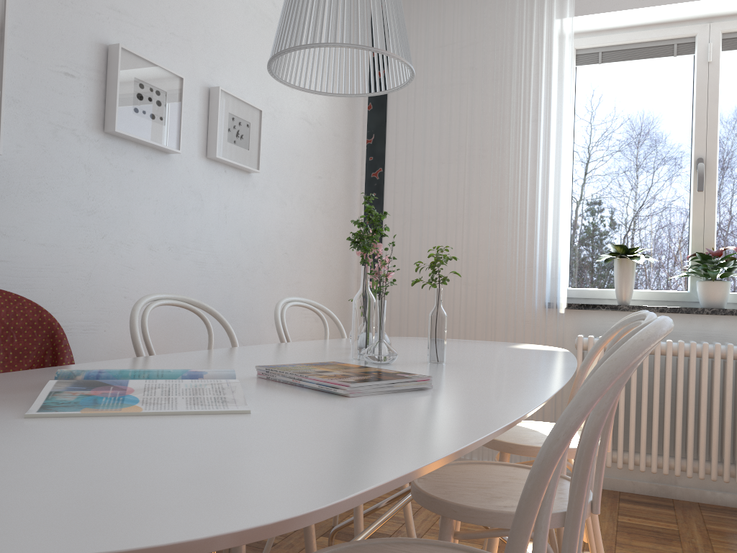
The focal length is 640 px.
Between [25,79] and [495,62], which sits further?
[495,62]

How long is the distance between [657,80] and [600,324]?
137 cm

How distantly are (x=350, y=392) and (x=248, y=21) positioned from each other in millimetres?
2175

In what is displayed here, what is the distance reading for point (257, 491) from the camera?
51 cm

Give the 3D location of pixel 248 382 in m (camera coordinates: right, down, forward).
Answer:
(-0.21, 0.17, 1.11)

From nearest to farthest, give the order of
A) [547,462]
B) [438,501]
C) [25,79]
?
[547,462] < [438,501] < [25,79]

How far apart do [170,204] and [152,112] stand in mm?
324

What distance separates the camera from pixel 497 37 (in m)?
3.43

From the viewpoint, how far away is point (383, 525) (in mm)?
2599

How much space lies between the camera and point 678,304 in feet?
11.0

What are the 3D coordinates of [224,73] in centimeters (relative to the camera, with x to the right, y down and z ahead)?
(-57, -85, 255)

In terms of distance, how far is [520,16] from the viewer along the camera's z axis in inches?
133

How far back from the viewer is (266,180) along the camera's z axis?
2.85 meters

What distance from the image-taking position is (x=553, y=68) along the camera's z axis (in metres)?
3.32

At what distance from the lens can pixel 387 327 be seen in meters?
3.67

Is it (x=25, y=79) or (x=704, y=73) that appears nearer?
(x=25, y=79)

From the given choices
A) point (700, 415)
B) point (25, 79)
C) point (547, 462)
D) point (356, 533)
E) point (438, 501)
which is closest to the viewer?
point (547, 462)

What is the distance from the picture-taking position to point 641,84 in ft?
11.4

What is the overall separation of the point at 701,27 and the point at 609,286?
4.67ft

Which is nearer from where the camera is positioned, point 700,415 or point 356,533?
point 356,533

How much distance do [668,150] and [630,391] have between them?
51.3 inches

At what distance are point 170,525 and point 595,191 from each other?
349 cm

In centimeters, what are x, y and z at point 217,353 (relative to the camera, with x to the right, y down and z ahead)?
(-38, 17, 163)
